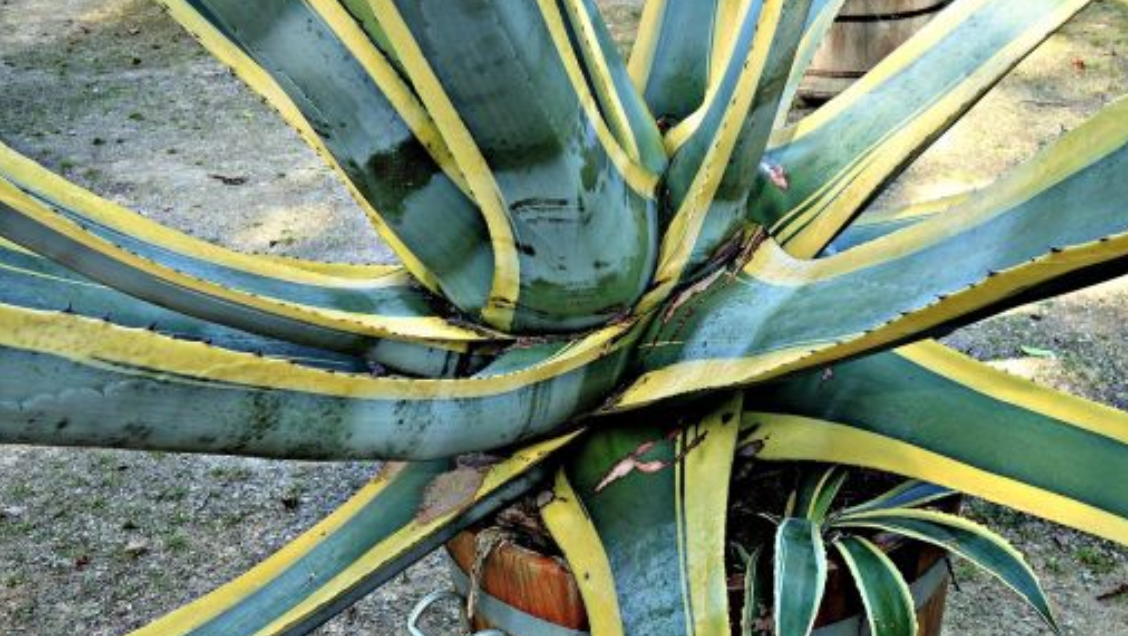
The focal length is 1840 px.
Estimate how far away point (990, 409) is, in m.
1.79
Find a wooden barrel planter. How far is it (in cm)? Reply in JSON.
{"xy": [881, 10], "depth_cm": 468.5}
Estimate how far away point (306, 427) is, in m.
1.57
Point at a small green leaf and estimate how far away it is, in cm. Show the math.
Location: (961, 547)
Endpoints: (857, 512), (1062, 632)
Size in the image = √((1062 − 857)² + (632 − 512)²) = 238 px
Real size ≈ 24.0 cm
Depth = focal length × real size / size in the image = 1840 × 24.0 / 238 = 185.5 cm
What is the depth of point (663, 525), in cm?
178.4
